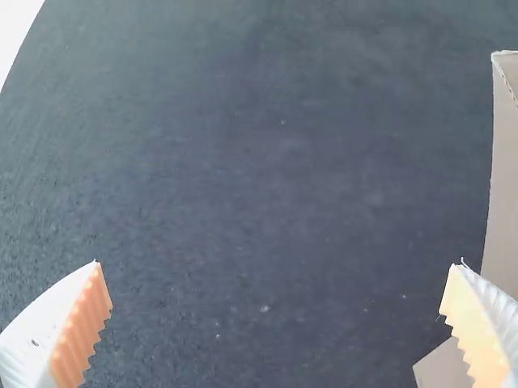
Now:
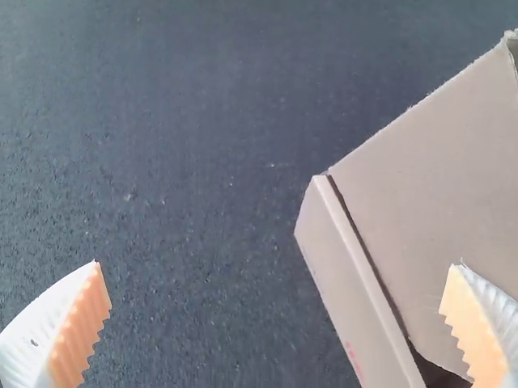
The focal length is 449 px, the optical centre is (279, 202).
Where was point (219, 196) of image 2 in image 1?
[354, 321]
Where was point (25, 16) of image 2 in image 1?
[155, 89]
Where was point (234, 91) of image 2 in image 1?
[375, 221]
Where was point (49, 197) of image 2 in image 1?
[180, 293]
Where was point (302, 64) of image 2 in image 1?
[437, 200]
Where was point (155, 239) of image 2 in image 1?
[288, 353]
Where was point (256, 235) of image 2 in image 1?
[382, 360]
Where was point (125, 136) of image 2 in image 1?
[266, 248]
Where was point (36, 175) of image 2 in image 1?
[166, 266]
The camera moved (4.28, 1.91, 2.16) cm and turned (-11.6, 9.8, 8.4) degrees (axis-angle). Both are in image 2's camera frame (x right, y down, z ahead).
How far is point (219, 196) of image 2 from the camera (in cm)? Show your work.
Match in image 1: (354, 321)
Lens distortion: too large to triangulate
Depth by eye ≈ 27.2 cm
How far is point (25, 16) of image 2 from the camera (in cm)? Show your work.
Match in image 1: (155, 89)
Lens distortion: too large to triangulate
Depth by eye ≈ 32.1 cm
